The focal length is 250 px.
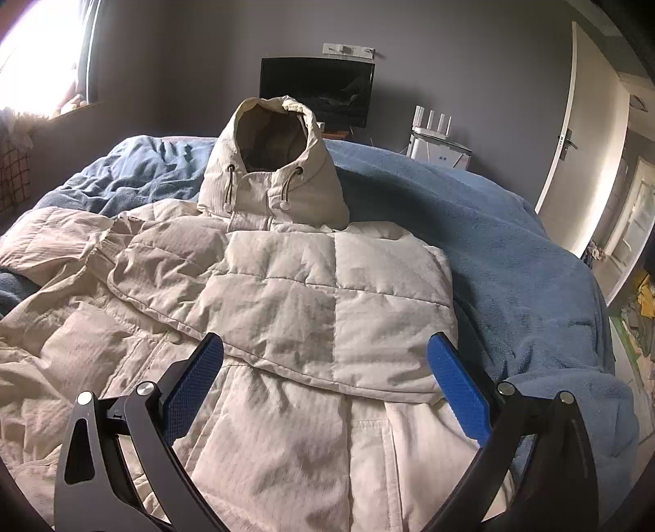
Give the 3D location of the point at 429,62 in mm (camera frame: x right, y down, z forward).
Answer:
(627, -1253, 1069)

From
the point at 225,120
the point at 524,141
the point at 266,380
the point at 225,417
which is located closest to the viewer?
the point at 225,417

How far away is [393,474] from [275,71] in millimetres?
1700

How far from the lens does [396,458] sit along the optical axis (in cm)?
12.1

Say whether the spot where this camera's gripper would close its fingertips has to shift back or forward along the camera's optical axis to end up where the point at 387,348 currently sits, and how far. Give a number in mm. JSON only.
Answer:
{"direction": "forward", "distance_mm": 68}

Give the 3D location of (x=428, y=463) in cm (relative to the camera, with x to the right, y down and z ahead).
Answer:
(6.3, 12.2, 11.2)

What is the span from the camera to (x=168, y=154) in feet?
1.940

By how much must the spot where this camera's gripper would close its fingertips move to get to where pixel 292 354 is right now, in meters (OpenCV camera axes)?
(-0.029, 0.033, 0.062)

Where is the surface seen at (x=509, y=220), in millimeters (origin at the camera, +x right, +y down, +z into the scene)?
(417, -106, 461)

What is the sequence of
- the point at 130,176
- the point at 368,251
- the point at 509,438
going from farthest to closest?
the point at 130,176 > the point at 368,251 > the point at 509,438

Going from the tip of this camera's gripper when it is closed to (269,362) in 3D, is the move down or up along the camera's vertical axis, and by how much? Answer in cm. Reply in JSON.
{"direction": "down", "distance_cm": 3.9}

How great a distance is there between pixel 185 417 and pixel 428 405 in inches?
6.54

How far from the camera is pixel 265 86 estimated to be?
1226mm

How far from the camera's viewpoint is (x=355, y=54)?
115.3 cm

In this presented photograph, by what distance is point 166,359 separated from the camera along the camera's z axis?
18.2 centimetres

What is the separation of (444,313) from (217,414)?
8.74 inches

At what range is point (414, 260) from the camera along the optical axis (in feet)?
0.922

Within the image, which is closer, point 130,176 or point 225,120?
point 130,176

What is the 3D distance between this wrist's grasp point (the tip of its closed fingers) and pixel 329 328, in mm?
82

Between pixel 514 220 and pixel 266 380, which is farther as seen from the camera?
pixel 514 220

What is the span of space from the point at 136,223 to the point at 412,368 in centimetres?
37.1

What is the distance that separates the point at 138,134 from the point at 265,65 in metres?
1.063

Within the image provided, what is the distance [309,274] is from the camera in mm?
251

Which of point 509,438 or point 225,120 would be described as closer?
point 509,438

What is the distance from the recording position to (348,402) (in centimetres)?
17.5

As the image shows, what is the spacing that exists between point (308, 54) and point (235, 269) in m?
1.661

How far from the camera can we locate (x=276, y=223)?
346mm
